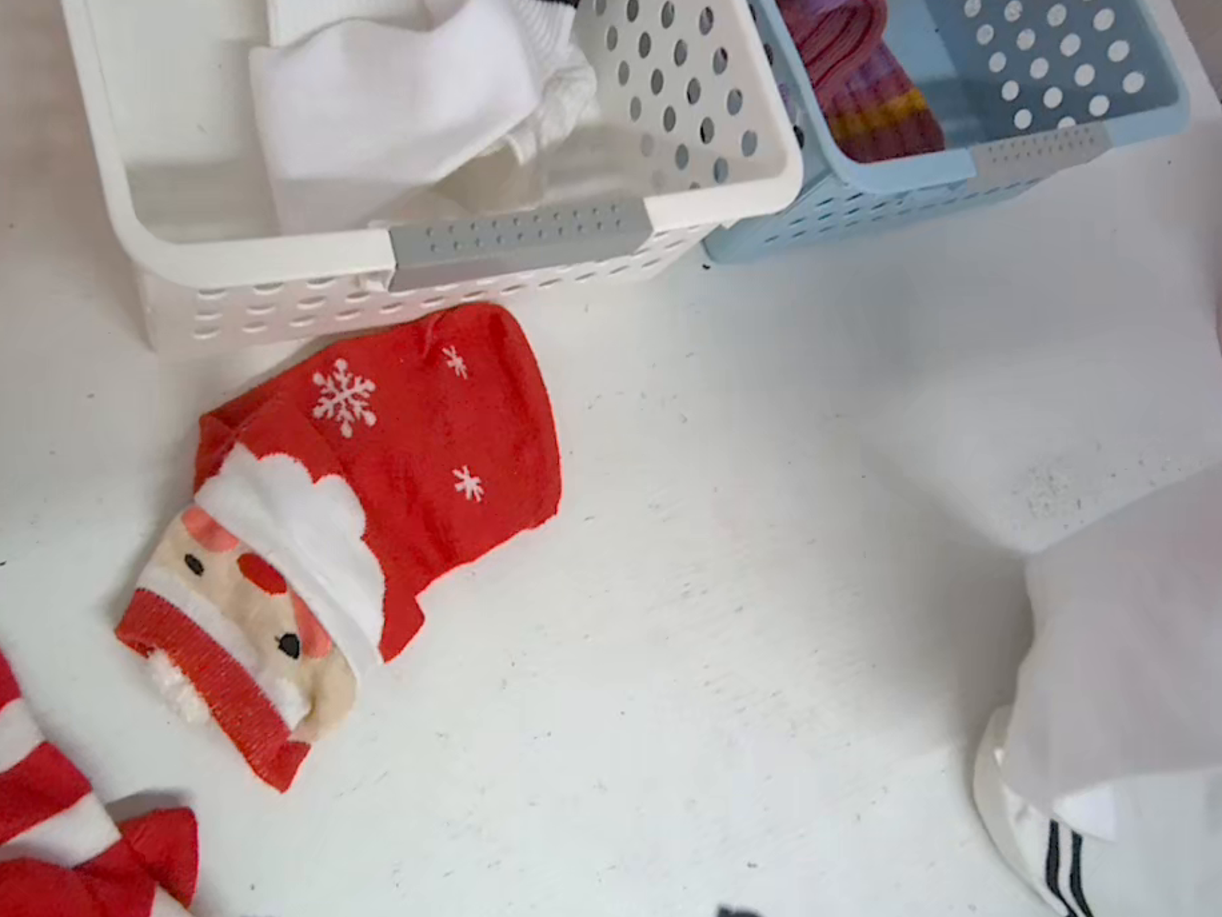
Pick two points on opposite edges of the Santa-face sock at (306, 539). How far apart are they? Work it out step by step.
Physical span ≈ 15.6 cm
Endpoints: (163, 687), (517, 323)
Span in the image = √((517 − 163)² + (687 − 323)²) = 508 px
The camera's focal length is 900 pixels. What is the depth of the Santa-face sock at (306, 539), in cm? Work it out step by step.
Depth = focal length × physical span / span in the image = 900 × 15.6 / 508 = 27.6 cm
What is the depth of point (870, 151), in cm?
38.6
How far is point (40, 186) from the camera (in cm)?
28.8
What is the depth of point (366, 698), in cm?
28.1
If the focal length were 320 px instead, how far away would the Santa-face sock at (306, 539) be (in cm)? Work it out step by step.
Depth = focal length × physical span / span in the image = 320 × 15.6 / 508 = 9.8 cm
